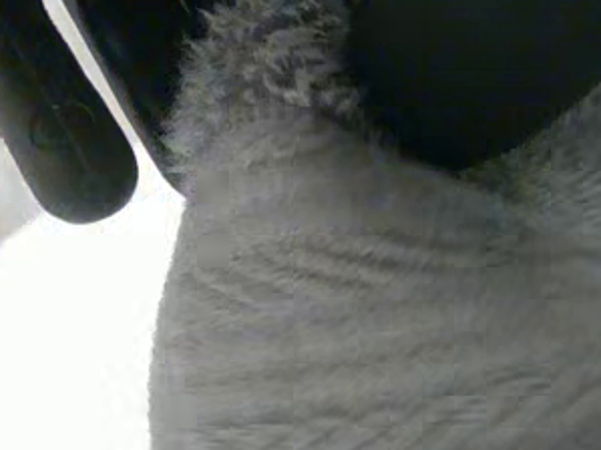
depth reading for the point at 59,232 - 67.3 cm.
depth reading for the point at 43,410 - 45.6 cm.
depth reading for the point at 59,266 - 62.6 cm.
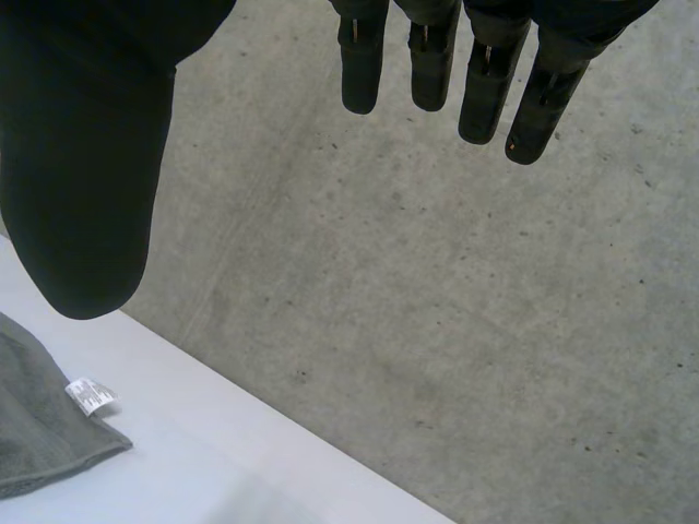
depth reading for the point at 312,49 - 68.6 cm.
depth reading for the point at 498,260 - 65.3 cm.
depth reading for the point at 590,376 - 63.9 cm.
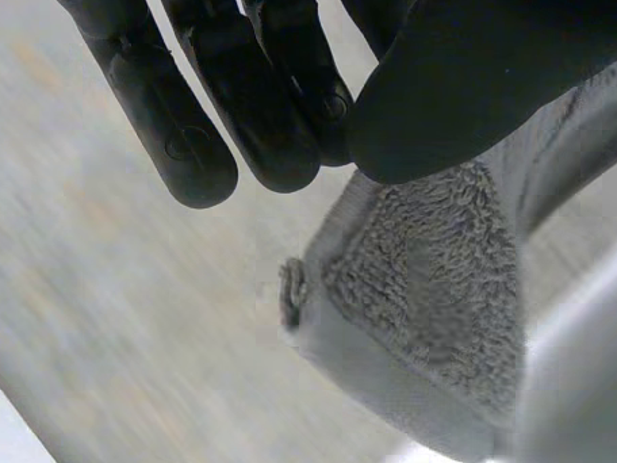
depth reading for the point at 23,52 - 59.6 cm.
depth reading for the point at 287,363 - 58.7 cm.
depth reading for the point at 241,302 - 58.9 cm.
